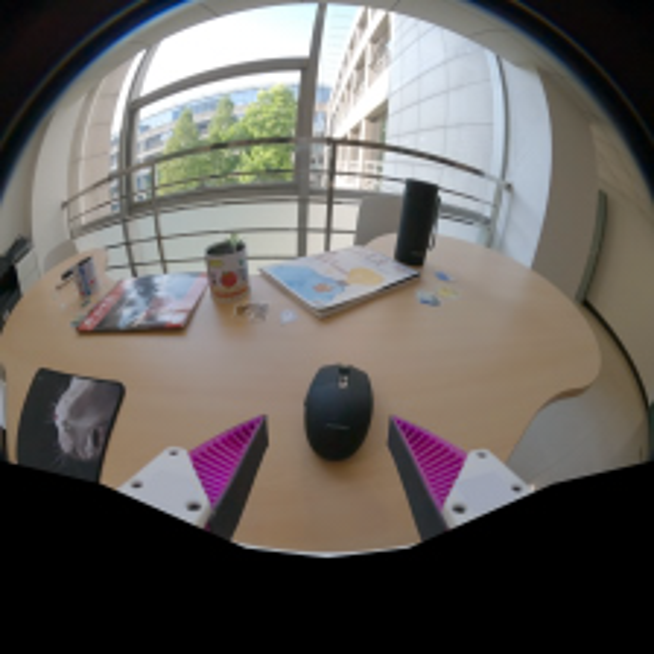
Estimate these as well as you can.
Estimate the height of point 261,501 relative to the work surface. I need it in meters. Relative to the work surface, the height of point 261,501 is 0.000 meters.
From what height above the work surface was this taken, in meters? The camera is 0.221 meters above the work surface.
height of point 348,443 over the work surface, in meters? Point 348,443 is 0.022 meters above the work surface.
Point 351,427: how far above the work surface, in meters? Measured up from the work surface, point 351,427 is at 0.031 meters.
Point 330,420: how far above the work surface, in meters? Measured up from the work surface, point 330,420 is at 0.034 meters.
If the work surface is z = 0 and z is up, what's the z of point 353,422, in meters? Point 353,422 is 0.033 meters above the work surface.
